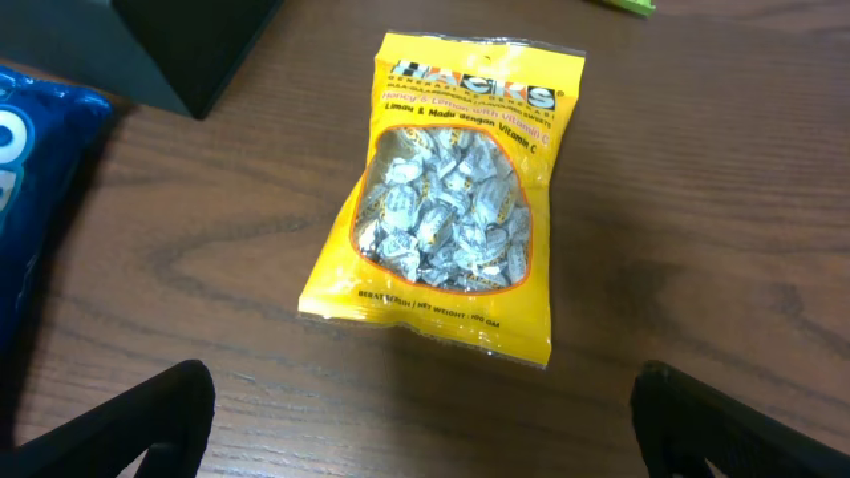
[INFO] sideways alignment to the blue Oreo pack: left 18 centimeters
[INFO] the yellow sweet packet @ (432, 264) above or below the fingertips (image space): above
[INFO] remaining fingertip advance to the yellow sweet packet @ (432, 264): 9 centimeters
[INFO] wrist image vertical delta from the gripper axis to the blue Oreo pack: up 4 centimeters
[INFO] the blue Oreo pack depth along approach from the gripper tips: 14 centimeters
